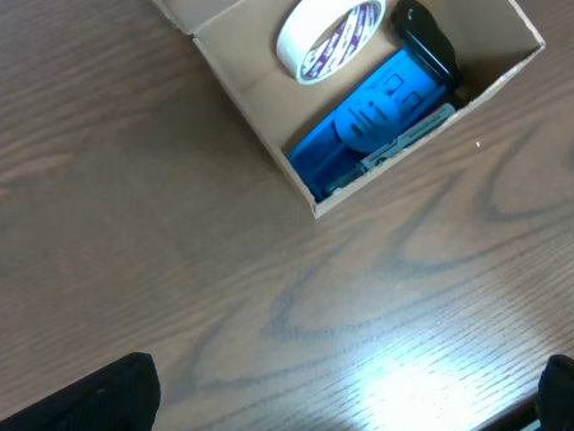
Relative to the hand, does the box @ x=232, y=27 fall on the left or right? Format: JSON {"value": "left"}
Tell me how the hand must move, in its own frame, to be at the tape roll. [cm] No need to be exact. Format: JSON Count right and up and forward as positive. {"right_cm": -3, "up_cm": 4, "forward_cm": 28}
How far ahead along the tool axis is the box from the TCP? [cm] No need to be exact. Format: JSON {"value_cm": 24}
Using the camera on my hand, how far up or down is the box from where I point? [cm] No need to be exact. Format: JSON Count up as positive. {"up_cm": 7}
